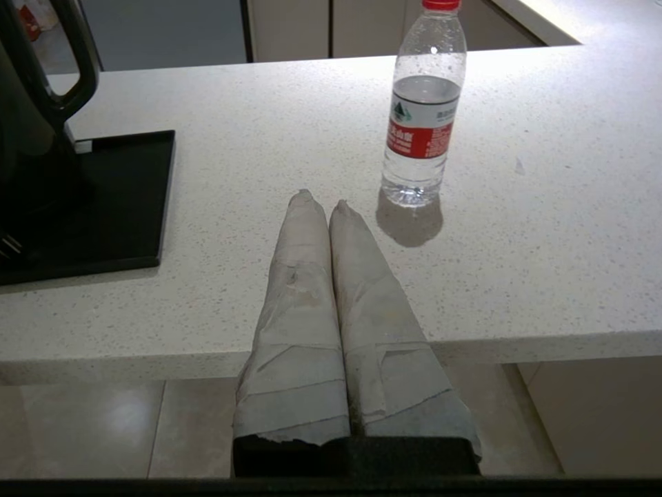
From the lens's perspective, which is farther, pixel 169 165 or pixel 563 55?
pixel 563 55

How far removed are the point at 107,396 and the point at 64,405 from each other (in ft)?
0.353

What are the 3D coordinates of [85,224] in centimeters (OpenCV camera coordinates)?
(-25.9, -2.5, 44.5)

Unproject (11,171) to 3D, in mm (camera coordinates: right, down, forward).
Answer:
(-314, -76, 405)

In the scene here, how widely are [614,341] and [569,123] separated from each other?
1.086 feet

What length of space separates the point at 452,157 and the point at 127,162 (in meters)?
0.394

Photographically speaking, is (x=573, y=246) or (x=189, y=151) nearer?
(x=573, y=246)

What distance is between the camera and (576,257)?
0.425 metres

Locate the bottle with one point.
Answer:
(422, 118)

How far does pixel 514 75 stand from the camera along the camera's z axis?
2.292 feet

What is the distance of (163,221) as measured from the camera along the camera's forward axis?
1.440 feet

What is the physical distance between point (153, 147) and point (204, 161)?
79mm

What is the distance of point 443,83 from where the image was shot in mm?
390

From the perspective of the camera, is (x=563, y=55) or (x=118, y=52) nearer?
(x=563, y=55)

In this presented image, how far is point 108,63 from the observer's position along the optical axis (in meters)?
1.687

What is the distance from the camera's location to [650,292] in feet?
1.310

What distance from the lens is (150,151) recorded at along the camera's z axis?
0.545 metres

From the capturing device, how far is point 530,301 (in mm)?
388
